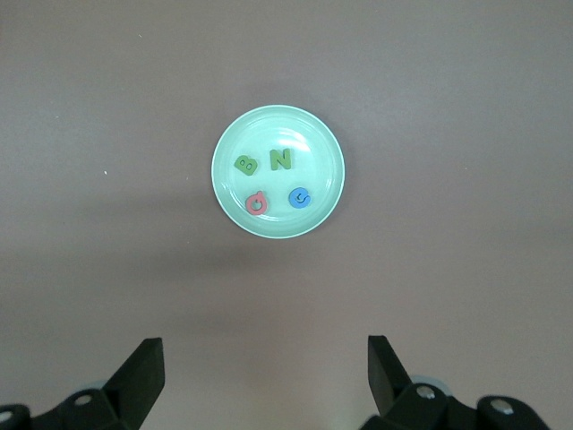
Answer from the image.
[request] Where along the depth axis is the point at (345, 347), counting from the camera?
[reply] 59.5 cm.
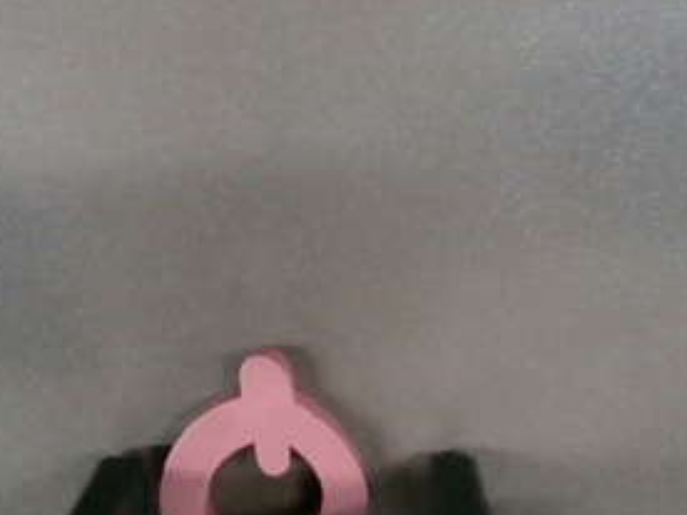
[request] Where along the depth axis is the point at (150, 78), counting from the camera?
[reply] 15.6 cm.
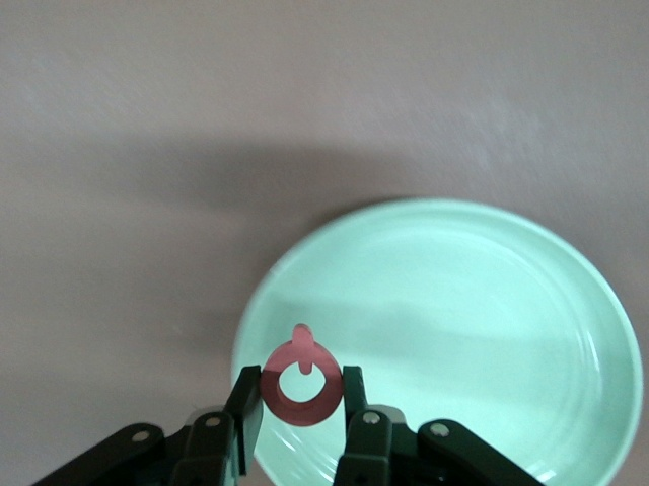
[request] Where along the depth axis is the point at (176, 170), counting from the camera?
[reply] 21.2 cm.
